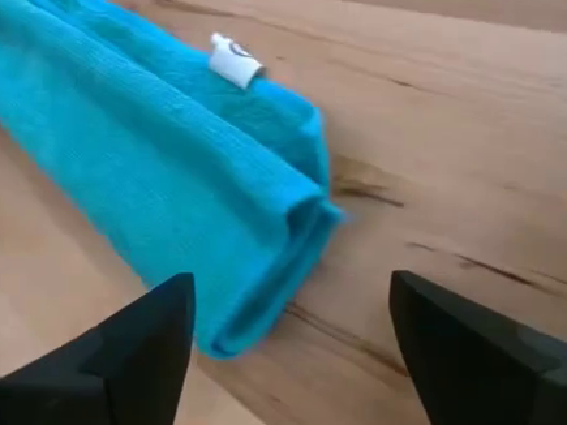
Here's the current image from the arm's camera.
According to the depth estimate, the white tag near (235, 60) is 15 centimetres from the camera.
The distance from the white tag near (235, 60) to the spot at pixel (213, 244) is 6 centimetres.
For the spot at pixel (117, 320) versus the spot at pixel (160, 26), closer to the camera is the spot at pixel (117, 320).
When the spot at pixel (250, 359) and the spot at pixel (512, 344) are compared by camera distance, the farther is the spot at pixel (250, 359).
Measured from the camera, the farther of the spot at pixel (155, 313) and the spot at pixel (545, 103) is the spot at pixel (545, 103).
